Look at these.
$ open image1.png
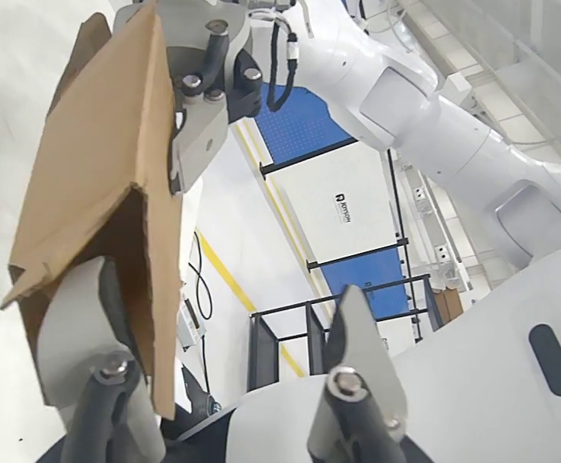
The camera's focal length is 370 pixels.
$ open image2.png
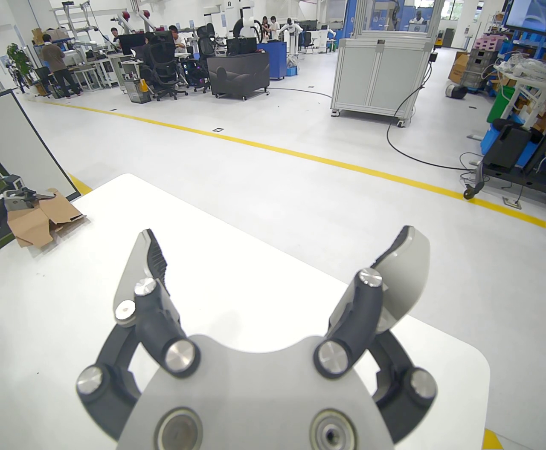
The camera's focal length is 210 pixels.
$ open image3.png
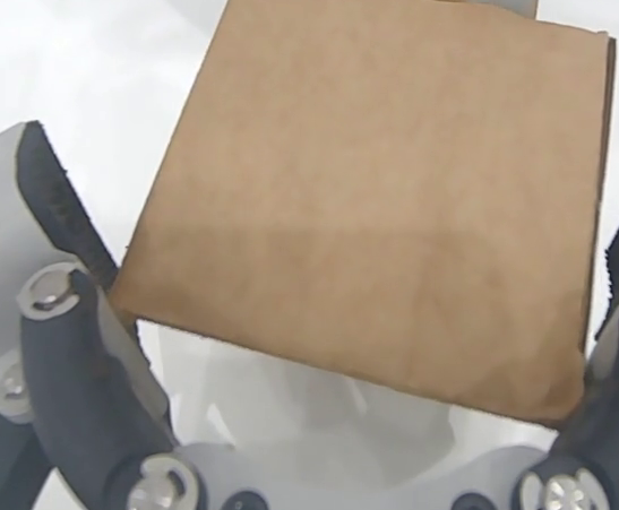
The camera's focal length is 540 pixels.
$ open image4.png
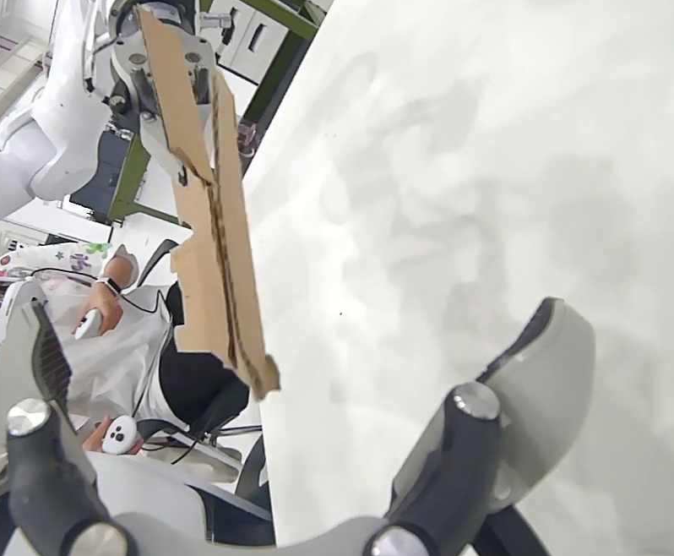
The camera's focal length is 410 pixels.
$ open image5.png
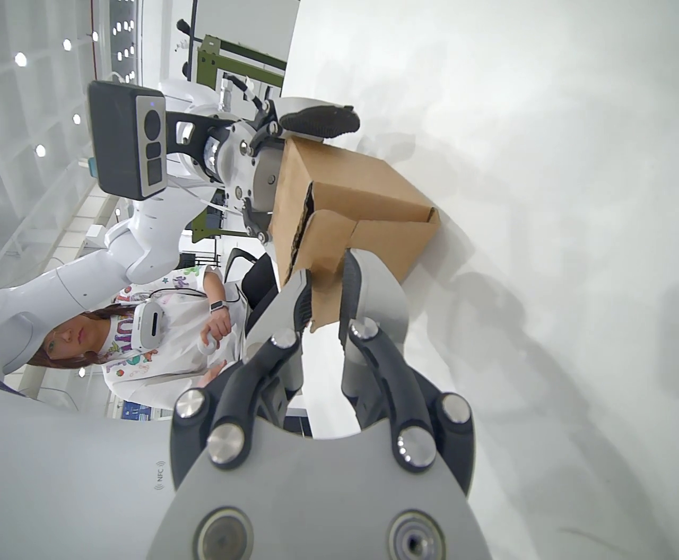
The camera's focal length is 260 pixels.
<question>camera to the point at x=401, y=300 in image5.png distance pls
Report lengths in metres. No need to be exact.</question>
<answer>About 0.1 meters from the camera.</answer>
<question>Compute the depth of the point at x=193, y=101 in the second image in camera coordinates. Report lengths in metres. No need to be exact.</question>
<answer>I'd say 3.4 meters.</answer>
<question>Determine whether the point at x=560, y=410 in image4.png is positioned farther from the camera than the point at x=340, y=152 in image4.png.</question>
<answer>No</answer>
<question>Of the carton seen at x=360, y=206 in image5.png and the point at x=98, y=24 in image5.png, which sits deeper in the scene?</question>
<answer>My answer is the point at x=98, y=24 in image5.png.</answer>
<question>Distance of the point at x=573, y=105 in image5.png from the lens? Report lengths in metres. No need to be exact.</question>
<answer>Roughly 0.1 meters from the viewpoint.</answer>
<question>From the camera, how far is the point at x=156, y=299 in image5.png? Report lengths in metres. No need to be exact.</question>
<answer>0.8 meters from the camera.</answer>
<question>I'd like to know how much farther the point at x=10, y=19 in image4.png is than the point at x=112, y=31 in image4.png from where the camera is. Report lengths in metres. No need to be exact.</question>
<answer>Looks like 4.8 meters.</answer>
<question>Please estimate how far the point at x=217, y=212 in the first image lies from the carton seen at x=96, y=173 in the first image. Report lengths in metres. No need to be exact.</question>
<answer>Somewhere around 2.3 meters.</answer>
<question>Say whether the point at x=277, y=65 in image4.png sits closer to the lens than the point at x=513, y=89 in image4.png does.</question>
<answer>No</answer>
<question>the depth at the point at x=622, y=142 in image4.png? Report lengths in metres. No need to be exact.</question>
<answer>Its depth is about 0.2 meters.</answer>
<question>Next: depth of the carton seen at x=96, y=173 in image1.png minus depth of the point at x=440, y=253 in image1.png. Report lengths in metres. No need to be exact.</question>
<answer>About -4.6 meters.</answer>
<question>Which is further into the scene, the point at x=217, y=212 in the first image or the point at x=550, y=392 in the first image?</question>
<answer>The point at x=217, y=212 in the first image is further away.</answer>
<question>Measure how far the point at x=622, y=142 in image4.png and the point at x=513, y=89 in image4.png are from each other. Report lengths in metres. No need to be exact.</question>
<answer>About 0.1 meters apart.</answer>
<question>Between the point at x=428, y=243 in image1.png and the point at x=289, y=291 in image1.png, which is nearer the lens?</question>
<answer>Going with the point at x=289, y=291 in image1.png.</answer>
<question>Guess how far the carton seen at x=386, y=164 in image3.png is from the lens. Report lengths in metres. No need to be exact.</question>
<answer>Estimated at 0.1 meters.</answer>
